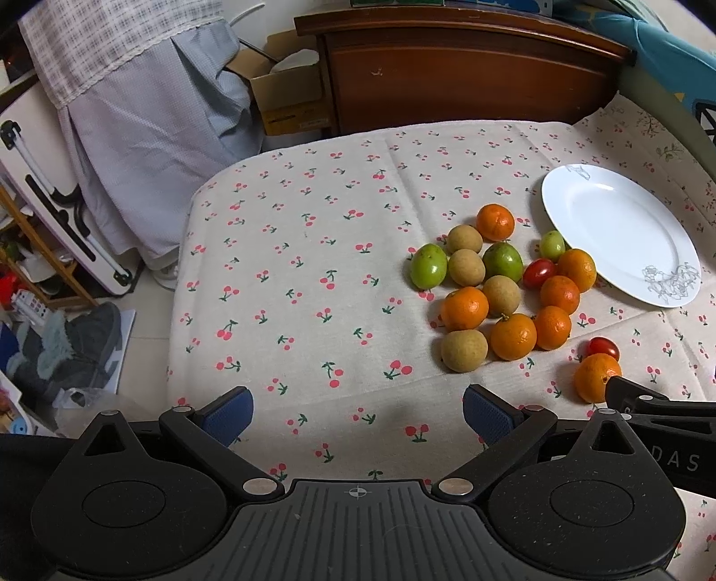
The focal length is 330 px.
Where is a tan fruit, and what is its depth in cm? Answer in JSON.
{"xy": [463, 350], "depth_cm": 19.5}
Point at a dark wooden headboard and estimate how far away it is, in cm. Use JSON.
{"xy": [396, 65], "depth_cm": 35.7}
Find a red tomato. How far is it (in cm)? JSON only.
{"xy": [600, 343], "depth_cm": 18.7}
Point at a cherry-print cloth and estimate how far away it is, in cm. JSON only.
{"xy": [296, 303], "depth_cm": 25.1}
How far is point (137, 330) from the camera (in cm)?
68.5
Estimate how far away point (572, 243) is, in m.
0.241
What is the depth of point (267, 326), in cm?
24.2
